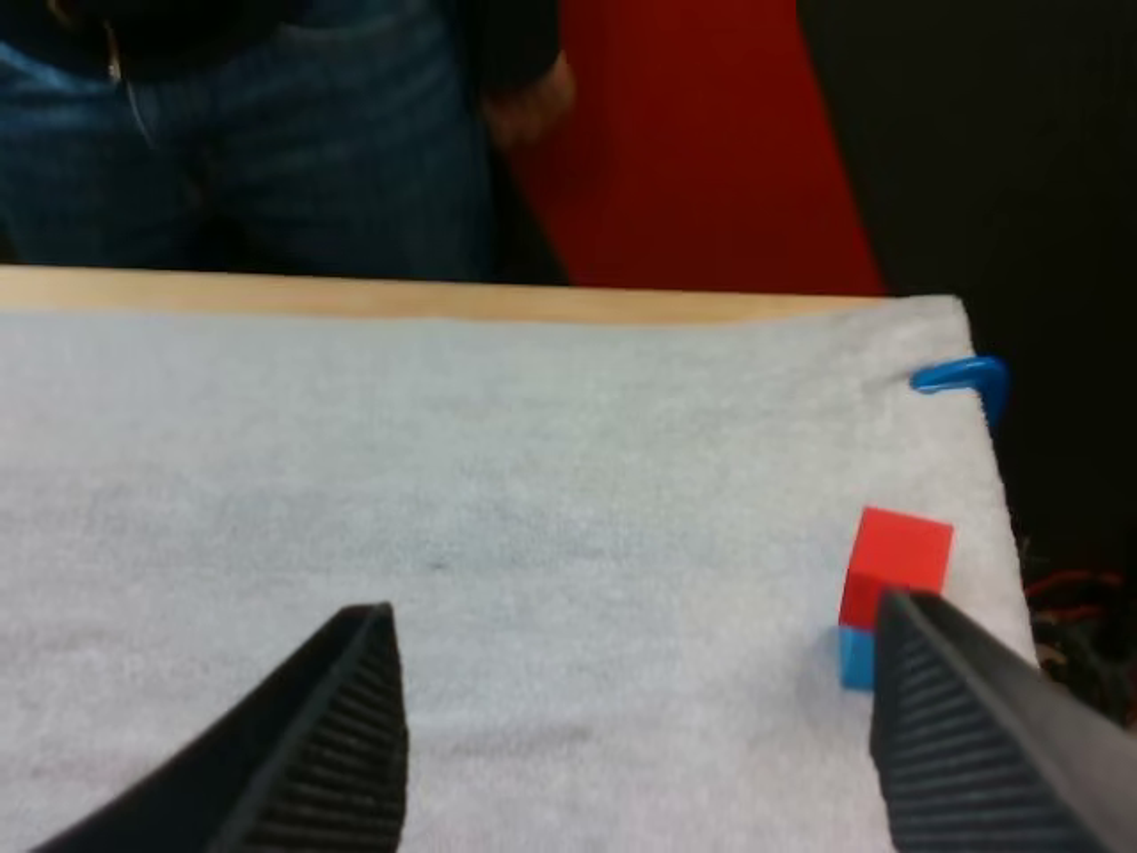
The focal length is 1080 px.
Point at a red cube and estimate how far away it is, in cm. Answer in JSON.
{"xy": [901, 551], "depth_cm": 46.3}
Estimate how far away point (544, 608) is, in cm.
54.2
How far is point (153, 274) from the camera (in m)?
0.736
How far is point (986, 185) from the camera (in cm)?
90.8
